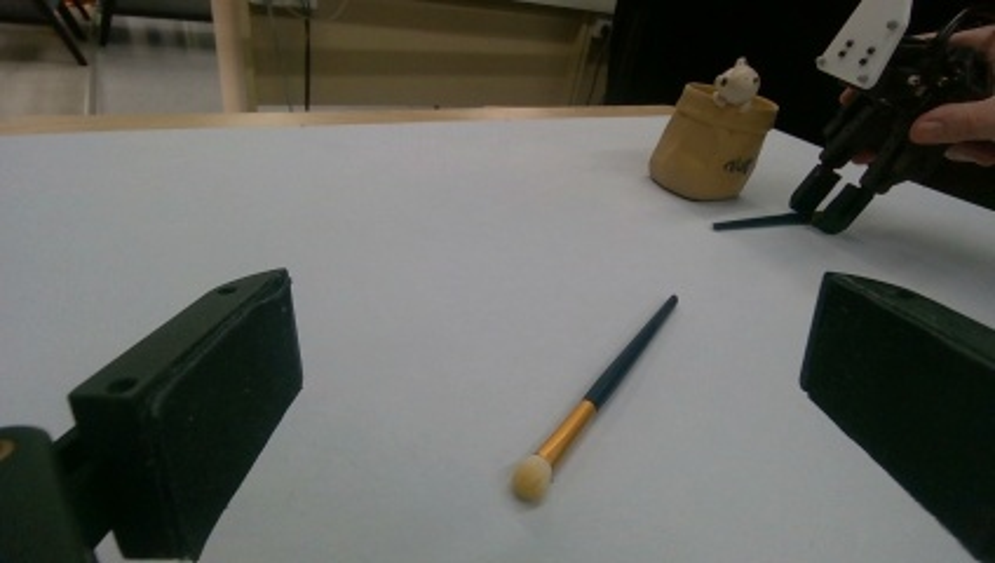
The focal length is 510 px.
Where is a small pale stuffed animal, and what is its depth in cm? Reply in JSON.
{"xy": [738, 83], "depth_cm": 35.5}
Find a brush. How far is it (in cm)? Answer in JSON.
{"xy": [533, 470], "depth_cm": 16.2}
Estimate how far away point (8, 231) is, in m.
0.226
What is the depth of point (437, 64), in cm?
168.5
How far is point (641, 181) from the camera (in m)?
0.428
